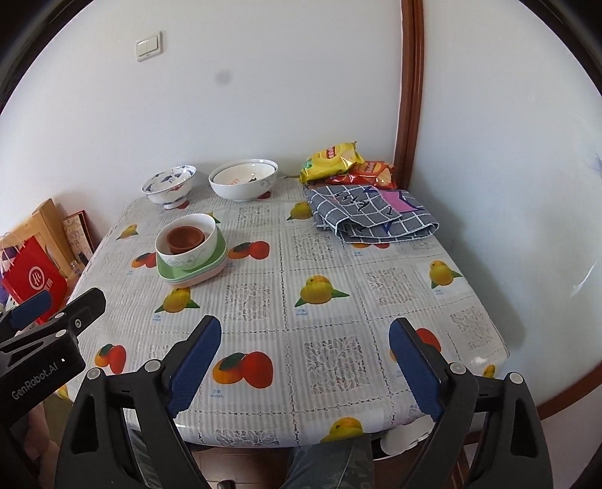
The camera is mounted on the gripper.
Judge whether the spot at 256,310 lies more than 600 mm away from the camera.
no

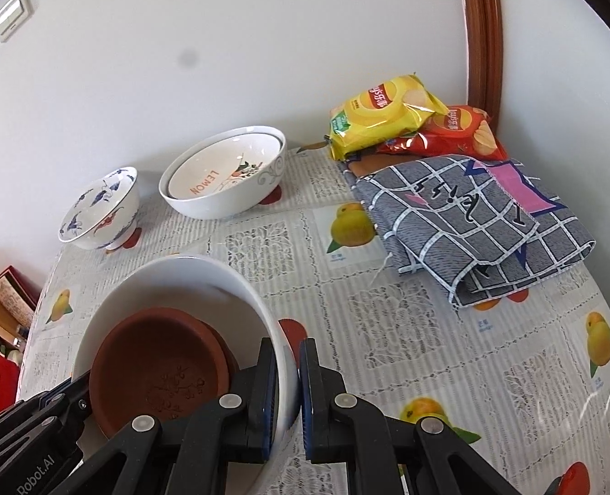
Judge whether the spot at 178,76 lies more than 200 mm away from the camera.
yes

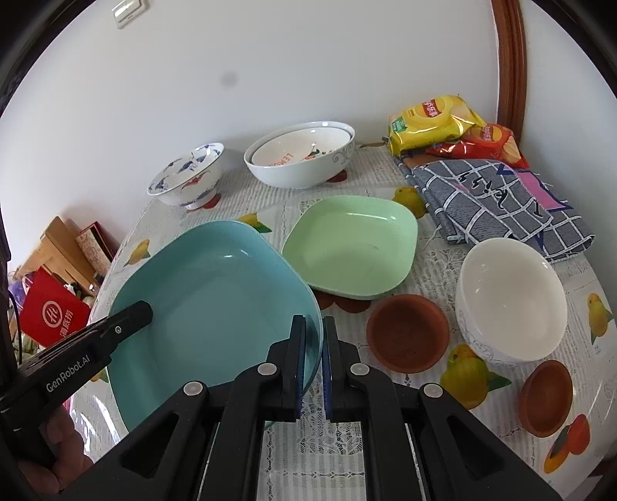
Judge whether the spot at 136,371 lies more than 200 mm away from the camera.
no

